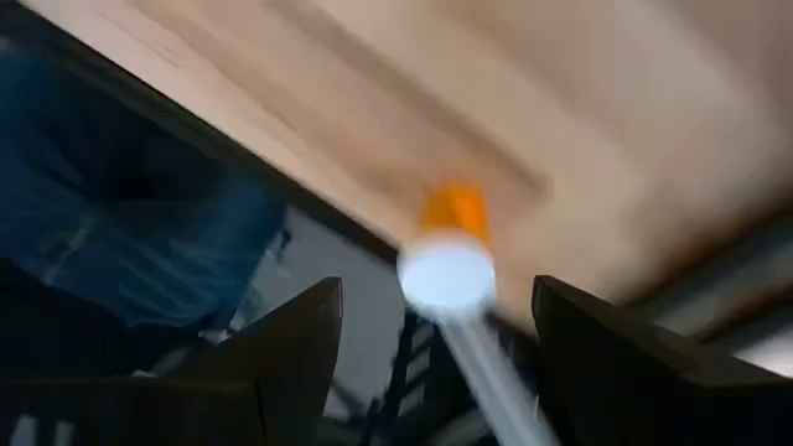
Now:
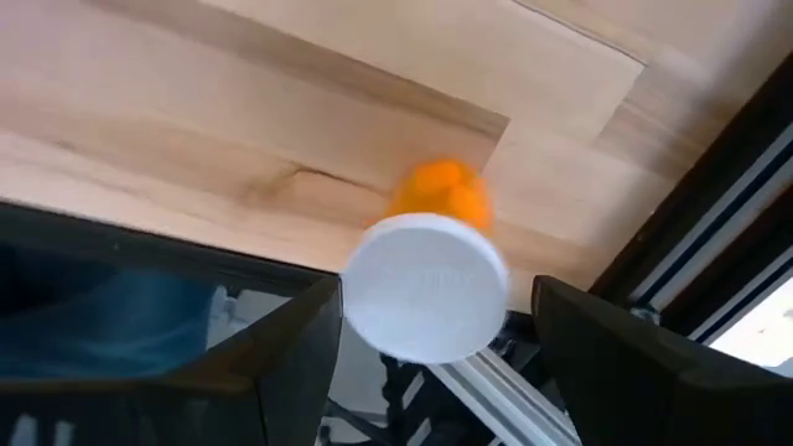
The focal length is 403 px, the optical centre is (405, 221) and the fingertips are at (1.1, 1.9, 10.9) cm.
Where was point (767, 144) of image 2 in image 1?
[736, 267]
